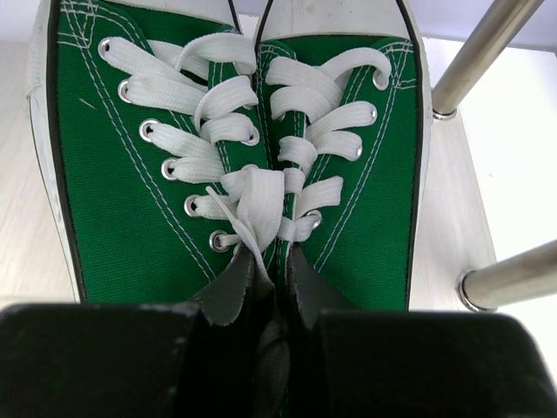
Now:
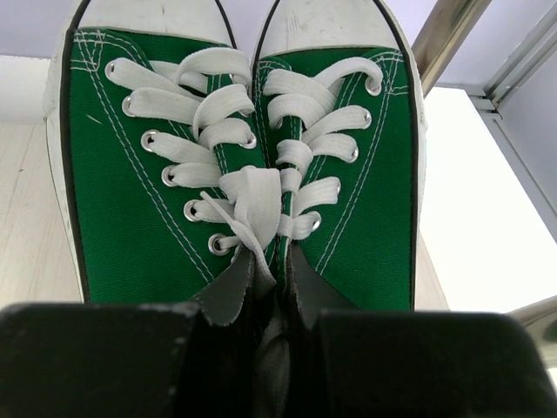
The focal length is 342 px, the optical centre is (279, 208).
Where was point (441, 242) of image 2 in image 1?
[497, 205]
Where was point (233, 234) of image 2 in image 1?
moved
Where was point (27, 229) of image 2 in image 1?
hidden
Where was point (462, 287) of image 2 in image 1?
[511, 249]
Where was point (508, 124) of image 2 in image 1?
out of view
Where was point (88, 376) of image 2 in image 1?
on the gripper
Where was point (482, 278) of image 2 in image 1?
[535, 243]
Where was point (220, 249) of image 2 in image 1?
moved
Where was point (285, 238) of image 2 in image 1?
moved
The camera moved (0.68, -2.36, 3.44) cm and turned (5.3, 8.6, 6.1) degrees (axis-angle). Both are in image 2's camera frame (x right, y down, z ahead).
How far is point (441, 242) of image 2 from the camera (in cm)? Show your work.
In image 1: (497, 205)
Lens distortion: small
Without the rotation = (497, 205) rotated by (-5.3, -8.6, -6.1) degrees = (431, 217)
Shift in y = 217 - 242 = -25 px
Pixels from centre = 217 - 208 = 9 px
Depth = (focal length * move down - pixels from centre * move ahead) / shift = (342 * (-2.36) - 9 * 3.44) / (-25) = (-807.12 - 30.96) / (-25) = -838.08 / (-25) = 33.5 cm
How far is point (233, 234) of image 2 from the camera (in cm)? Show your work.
In image 1: it moved, so can't triangulate
Depth by eye ≈ 12.7 cm
